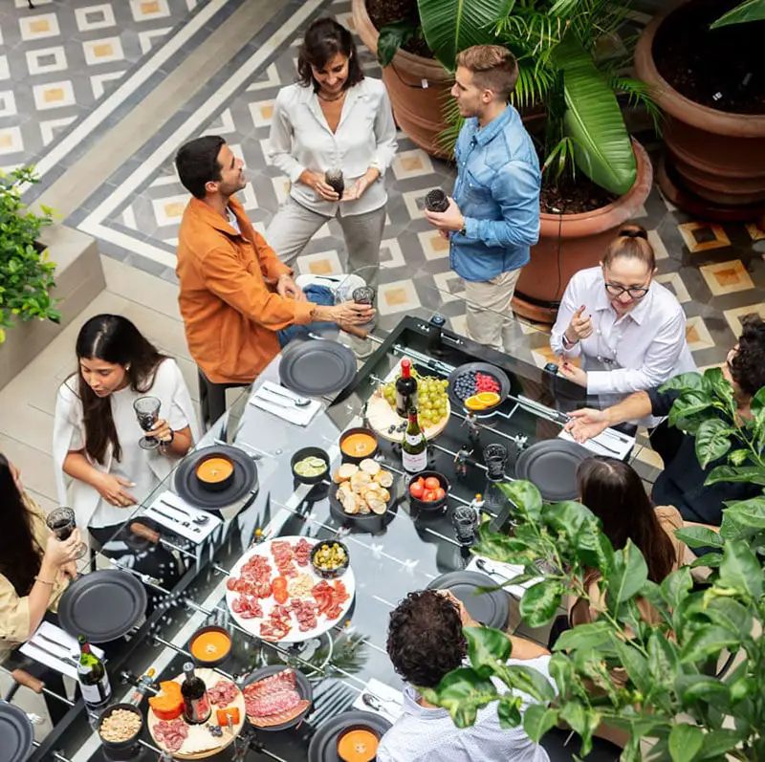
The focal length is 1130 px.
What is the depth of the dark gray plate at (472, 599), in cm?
309.2
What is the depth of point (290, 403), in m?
3.602
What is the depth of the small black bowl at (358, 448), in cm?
346.9
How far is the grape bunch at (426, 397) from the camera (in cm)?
351.2
